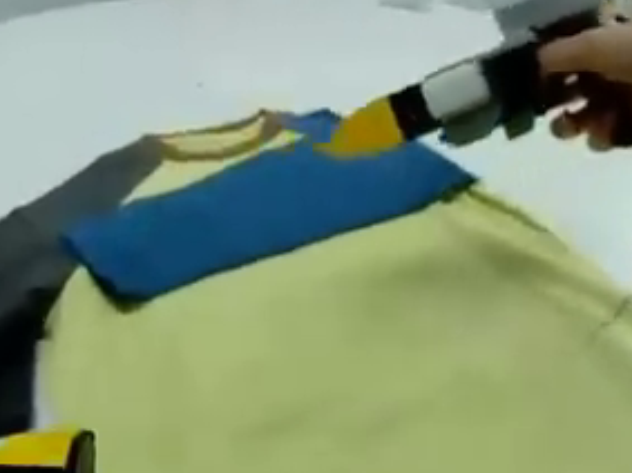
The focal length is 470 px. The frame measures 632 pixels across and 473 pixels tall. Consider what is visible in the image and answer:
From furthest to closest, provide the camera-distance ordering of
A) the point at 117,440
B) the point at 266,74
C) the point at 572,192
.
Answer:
the point at 266,74
the point at 572,192
the point at 117,440

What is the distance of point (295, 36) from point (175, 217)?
0.49m

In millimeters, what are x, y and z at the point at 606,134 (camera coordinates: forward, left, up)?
(236, -169, 59)

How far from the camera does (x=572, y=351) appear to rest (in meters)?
0.26

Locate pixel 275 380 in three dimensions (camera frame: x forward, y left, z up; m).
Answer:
(0.236, 0.022, -0.074)

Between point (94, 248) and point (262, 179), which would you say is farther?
point (262, 179)

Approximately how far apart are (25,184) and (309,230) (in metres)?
0.25

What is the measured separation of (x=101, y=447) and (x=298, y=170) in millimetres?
256

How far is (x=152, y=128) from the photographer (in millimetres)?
437

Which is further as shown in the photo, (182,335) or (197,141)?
(197,141)

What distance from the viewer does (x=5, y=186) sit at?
0.35m

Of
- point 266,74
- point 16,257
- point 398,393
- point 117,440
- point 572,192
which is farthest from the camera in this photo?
point 266,74

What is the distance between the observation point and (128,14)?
31.21 inches

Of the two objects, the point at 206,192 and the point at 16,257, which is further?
the point at 206,192

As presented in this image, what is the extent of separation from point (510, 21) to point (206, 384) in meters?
0.26

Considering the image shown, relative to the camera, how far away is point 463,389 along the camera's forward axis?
0.24m

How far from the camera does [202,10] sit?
32.45 inches

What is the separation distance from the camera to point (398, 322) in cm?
27.1

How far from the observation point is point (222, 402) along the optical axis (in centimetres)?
22.2

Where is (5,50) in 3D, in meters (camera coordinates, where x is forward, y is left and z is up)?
(0.631, 0.536, 0.299)

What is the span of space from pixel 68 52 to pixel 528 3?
647 mm

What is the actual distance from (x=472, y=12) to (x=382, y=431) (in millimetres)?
1134

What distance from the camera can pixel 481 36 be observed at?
2.813 ft
